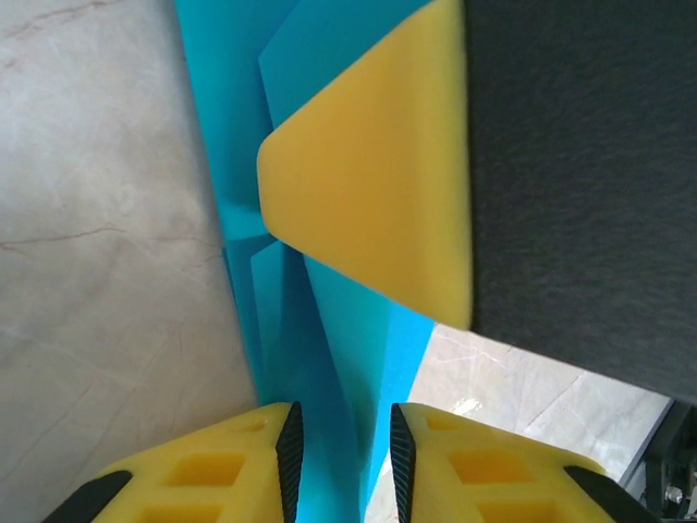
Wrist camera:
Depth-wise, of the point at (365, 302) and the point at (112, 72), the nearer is the point at (112, 72).
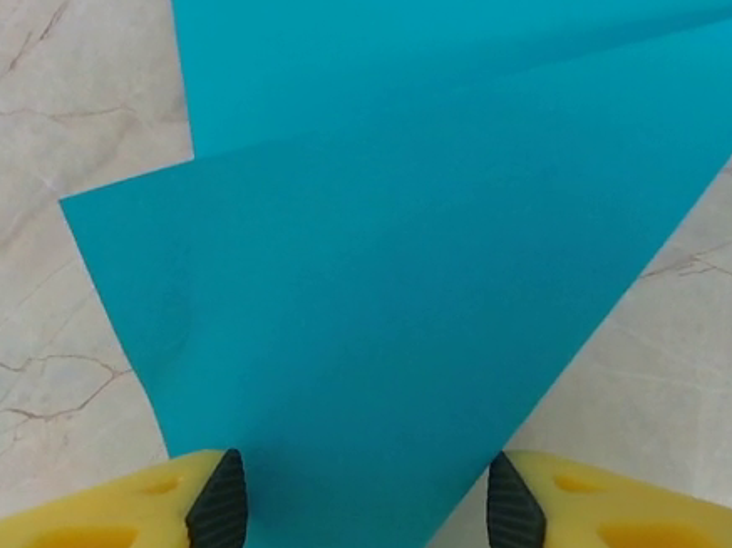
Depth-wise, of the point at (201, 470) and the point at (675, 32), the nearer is the point at (201, 470).
